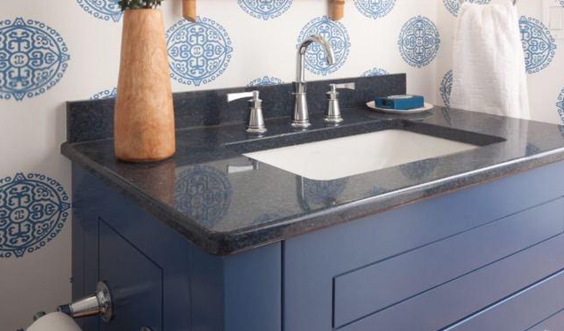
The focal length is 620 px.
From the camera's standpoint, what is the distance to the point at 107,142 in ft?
4.18

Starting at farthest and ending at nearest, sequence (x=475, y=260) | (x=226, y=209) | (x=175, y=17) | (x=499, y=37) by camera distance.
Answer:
(x=499, y=37) → (x=175, y=17) → (x=475, y=260) → (x=226, y=209)

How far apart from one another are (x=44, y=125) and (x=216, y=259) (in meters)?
0.63

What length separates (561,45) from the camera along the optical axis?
1.65 m

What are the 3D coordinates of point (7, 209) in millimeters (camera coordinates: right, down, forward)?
(-540, 86, 1236)

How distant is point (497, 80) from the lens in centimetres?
166

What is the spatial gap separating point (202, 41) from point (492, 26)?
794 millimetres

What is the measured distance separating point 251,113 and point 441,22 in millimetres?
803

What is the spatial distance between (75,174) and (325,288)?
0.62 metres

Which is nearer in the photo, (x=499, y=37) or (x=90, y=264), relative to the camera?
(x=90, y=264)

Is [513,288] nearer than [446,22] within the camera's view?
Yes

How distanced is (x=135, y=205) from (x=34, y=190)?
0.38 m

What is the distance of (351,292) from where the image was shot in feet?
3.04

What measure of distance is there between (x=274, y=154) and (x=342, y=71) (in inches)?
17.9

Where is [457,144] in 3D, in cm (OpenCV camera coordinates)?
(41, -5, 143)

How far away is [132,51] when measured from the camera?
1095mm

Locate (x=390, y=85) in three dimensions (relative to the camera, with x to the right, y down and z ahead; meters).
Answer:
(0.32, -0.23, 1.79)

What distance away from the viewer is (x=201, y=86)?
4.74 feet

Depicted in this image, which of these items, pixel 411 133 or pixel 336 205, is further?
pixel 411 133

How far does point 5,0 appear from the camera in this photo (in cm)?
118

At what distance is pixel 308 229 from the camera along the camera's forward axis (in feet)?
2.77

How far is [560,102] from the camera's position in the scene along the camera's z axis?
1.69 metres

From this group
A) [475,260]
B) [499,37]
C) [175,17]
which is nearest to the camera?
[475,260]
